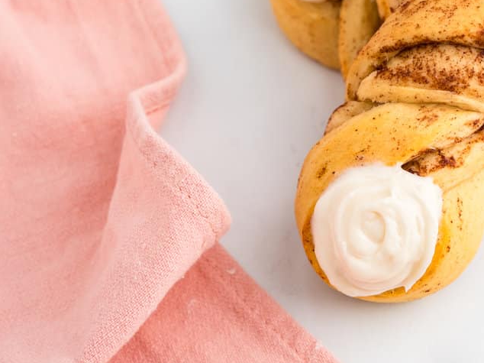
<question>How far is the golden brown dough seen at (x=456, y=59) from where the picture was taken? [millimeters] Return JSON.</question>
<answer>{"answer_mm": 392}</answer>
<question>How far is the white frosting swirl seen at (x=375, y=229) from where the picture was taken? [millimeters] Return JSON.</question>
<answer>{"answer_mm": 385}</answer>
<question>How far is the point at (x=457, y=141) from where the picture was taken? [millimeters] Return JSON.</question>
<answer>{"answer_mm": 397}</answer>
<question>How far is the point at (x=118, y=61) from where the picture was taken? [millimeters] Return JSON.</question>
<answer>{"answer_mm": 468}</answer>
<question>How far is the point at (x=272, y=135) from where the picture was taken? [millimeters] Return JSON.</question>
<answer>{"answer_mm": 458}</answer>
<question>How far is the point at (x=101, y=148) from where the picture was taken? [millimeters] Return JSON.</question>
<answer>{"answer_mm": 448}</answer>
